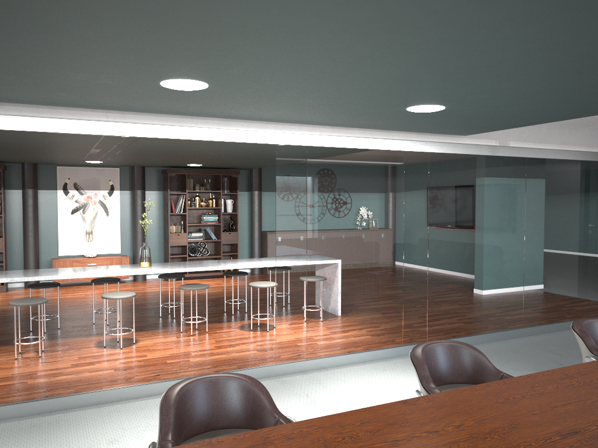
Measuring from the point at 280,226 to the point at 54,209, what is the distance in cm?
605

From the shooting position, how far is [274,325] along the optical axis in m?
5.82

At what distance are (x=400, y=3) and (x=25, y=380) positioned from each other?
4028 mm

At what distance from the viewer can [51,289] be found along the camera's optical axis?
8300 mm

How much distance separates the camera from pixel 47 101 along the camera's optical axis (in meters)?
3.16

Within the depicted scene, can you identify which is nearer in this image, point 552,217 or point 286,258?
point 286,258

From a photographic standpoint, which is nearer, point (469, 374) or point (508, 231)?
point (469, 374)

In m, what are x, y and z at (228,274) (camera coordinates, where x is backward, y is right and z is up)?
(-6.45, -0.88, -0.63)

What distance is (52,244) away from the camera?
875cm

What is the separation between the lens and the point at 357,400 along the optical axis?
3.70 metres

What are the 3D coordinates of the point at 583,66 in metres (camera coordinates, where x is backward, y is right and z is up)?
(-2.33, 1.28, 0.71)

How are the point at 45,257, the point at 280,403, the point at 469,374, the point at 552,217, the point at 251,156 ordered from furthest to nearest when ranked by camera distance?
the point at 45,257, the point at 251,156, the point at 552,217, the point at 280,403, the point at 469,374

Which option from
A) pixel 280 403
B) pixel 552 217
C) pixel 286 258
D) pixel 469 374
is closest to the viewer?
pixel 469 374

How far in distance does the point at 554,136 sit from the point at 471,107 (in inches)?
101

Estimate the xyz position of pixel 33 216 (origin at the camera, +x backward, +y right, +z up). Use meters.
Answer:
(-8.40, -4.31, 0.12)

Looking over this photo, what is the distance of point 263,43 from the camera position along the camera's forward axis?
200 cm

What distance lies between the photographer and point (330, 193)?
172 inches

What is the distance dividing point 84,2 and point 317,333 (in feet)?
10.9

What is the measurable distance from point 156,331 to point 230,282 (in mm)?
3401

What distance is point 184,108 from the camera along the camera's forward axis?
3415 mm

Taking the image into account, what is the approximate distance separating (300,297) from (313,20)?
9.39 ft

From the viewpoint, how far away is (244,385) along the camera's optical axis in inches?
76.9

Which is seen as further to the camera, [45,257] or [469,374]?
[45,257]
